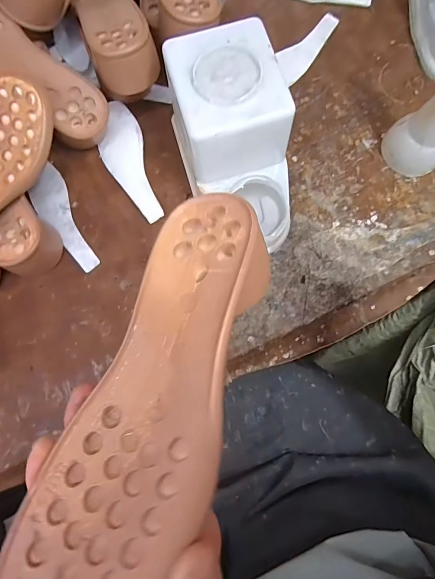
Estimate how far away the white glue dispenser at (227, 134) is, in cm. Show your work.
Edges: (213, 27), (272, 252)
Real span ≈ 24.1 cm
Span in pixels = √((272 − 213)² + (252 − 27)²) = 233 px
Focal length ≈ 360 px
Distance = focal length × real span / span in pixels = 360 × 24.1 / 233 = 37.2 cm
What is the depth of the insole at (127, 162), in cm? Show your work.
Edges: (116, 101), (150, 224)
Real span ≈ 15.3 cm
Span in pixels = √((150 − 116)² + (224 − 101)²) = 128 px
Distance = focal length × real span / span in pixels = 360 × 15.3 / 128 = 43.0 cm
